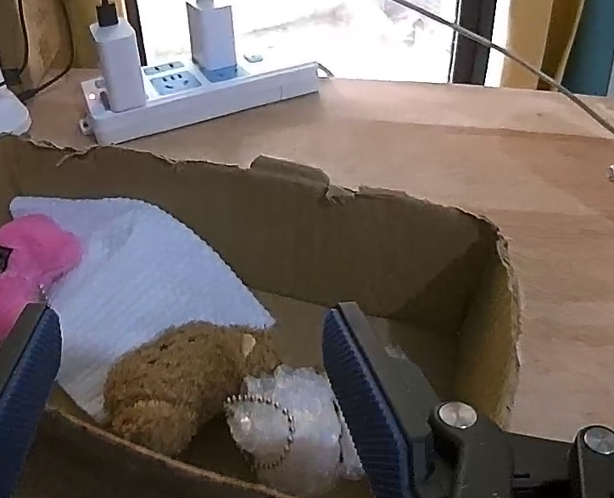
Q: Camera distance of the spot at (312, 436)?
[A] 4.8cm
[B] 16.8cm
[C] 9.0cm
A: B
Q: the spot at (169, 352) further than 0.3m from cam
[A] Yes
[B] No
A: B
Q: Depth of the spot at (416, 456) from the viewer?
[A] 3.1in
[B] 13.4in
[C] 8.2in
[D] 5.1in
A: A
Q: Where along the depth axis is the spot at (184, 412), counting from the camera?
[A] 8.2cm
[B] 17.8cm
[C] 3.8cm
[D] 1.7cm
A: B
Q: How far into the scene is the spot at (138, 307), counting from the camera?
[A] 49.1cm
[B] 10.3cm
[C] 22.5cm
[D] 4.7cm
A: C
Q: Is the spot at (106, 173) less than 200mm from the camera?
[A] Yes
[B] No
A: B
